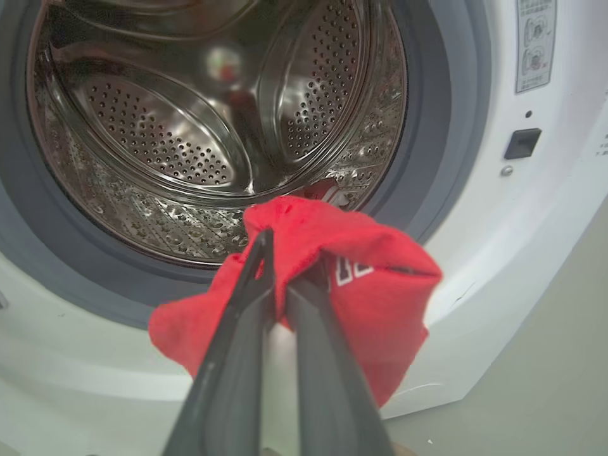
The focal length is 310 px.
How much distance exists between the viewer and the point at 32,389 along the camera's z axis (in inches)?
10.13

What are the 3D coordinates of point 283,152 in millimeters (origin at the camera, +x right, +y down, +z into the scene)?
(-41, -148, 614)

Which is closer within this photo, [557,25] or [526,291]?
[557,25]

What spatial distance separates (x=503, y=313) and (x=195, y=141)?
53.2 centimetres

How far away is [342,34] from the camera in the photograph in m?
0.516

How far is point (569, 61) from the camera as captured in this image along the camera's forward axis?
0.198 metres

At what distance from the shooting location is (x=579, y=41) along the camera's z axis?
18.8cm

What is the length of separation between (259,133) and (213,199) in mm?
163

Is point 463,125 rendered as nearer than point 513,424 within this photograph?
Yes

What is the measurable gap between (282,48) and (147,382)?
0.501 m

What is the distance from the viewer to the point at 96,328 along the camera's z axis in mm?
257

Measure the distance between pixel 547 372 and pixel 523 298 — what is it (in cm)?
37.1

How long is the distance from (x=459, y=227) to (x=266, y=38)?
0.410 metres

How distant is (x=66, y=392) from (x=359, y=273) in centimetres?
32.8

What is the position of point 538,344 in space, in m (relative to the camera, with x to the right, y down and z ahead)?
(0.458, 0.228, 0.630)

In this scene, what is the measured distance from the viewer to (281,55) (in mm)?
504

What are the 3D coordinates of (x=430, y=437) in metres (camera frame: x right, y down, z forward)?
(0.202, 0.334, 0.509)

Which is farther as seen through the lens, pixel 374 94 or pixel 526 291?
pixel 374 94

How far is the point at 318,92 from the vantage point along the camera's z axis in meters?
0.564

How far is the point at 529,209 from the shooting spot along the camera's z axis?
26.6 centimetres

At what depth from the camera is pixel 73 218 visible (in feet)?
0.853

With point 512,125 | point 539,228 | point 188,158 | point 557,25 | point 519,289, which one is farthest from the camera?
point 188,158

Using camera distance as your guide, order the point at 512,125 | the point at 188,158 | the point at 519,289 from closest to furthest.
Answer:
the point at 512,125, the point at 519,289, the point at 188,158
